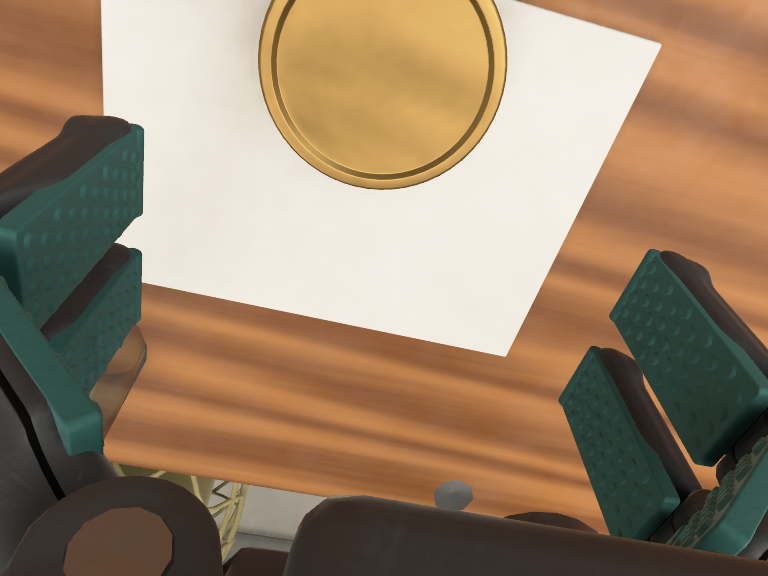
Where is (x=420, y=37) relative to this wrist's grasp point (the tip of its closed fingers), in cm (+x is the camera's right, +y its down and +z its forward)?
(1.4, -9.1, 7.2)

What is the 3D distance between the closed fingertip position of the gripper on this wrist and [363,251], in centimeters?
22.6

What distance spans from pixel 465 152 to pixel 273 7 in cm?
9.0

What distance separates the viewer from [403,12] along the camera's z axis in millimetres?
204

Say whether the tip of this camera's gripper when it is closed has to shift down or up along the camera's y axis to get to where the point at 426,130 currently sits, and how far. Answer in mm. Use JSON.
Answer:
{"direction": "up", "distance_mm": 62}

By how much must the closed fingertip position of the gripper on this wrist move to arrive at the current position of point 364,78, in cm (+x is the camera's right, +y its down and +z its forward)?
(-0.7, -7.9, 8.1)

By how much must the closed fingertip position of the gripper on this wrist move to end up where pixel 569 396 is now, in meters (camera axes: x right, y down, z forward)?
(0.049, 0.030, 0.014)

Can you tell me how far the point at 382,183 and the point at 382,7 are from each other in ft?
0.22

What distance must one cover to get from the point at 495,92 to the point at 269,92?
0.285 feet

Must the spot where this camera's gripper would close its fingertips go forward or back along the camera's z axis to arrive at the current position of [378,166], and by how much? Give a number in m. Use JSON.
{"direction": "forward", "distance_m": 0.101}

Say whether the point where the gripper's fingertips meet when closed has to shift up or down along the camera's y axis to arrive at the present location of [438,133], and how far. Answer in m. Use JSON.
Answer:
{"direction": "up", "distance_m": 0.061}

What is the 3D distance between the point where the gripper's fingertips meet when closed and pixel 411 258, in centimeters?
22.9

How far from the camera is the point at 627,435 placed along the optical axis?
12.4 cm

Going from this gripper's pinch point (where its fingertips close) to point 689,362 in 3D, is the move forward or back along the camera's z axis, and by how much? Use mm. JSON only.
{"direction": "back", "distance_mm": 26}

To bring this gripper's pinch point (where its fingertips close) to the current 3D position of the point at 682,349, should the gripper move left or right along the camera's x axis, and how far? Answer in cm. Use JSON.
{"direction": "right", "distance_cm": 5.9}

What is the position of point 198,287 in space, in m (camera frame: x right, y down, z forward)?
(-0.124, 0.000, 0.378)

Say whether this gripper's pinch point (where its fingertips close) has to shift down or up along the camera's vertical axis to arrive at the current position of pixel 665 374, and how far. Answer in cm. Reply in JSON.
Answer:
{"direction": "down", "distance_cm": 1.9}

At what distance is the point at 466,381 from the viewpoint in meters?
0.43

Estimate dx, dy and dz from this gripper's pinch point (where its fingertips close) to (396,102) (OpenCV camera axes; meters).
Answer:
(0.005, -0.072, 0.086)

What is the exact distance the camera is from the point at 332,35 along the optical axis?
0.683 feet
